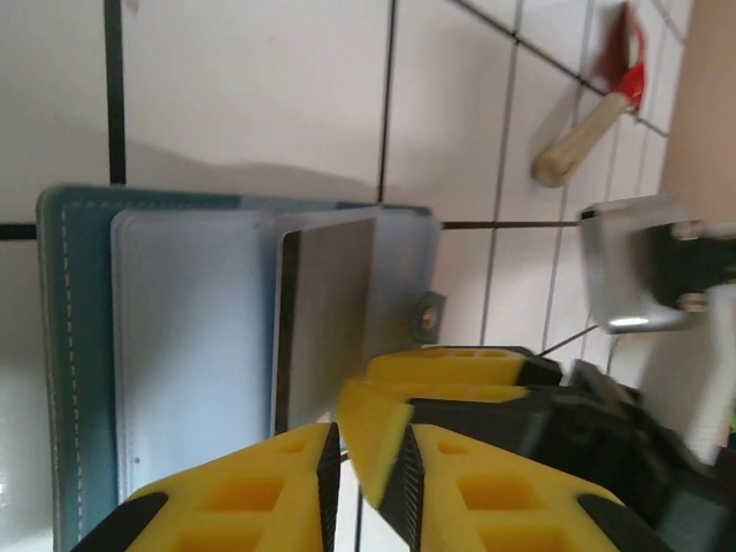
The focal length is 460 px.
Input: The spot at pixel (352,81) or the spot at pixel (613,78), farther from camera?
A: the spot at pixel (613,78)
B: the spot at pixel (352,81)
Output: A: the spot at pixel (613,78)
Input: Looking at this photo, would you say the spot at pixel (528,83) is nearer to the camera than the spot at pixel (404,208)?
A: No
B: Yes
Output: A: No
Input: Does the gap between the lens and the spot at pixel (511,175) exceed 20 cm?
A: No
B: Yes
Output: B: Yes
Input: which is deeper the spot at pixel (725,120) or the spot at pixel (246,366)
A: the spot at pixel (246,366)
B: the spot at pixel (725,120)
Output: B: the spot at pixel (725,120)
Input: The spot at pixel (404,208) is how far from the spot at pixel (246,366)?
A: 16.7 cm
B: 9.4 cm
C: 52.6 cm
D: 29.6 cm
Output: B: 9.4 cm
